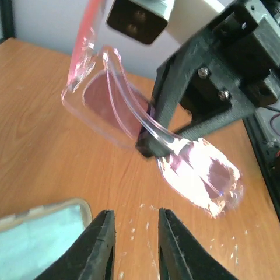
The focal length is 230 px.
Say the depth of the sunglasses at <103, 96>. The estimated depth of the sunglasses at <103, 96> from the camera is 5.6 inches.
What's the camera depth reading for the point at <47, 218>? By my estimate, the point at <47, 218> is 11.2 inches from the camera.
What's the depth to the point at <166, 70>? From the lens, the point at <166, 70> is about 7.2 inches away.
